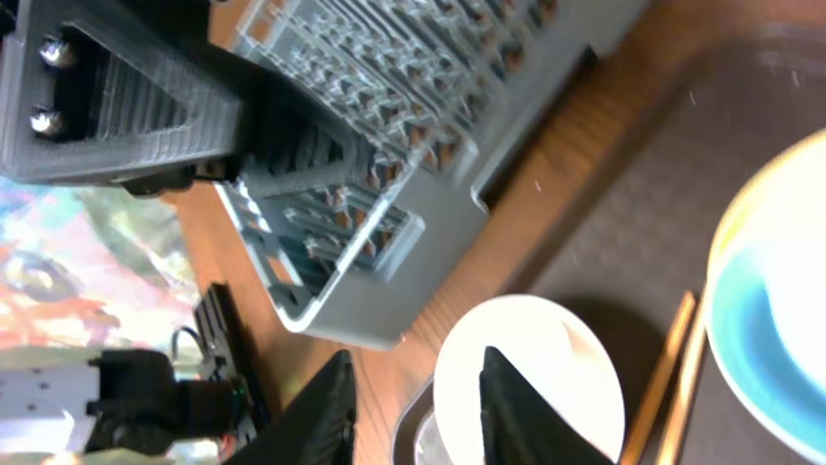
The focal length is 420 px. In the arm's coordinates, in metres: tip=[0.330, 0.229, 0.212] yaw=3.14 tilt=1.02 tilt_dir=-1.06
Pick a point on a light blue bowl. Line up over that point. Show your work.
Light blue bowl: pixel (784, 401)
Spot straight below the gripper: (619, 400)
Error right in the picture ≈ 0.067 m
Error up in the picture ≈ -0.001 m
Picture right, in the arm's axes = (cos(yaw), sin(yaw)) = (cos(3.14), sin(3.14)) = (-1.000, 0.002)
Picture up, in the arm's axes = (-sin(yaw), cos(yaw)) = (-0.002, -1.000)
Move = error right × picture right + error up × picture up = 0.067 × (-1.000, 0.002) + (-0.001) × (-0.002, -1.000) = (-0.067, 0.001) m
Target = tip + move = (0.330, 0.229) + (-0.067, 0.001) = (0.263, 0.230) m
Distance to move = √((-0.067)² + 0.001²) = 0.067 m
Lined up to begin with (within 0.02 m)? 0.067 ≥ 0.02, so no
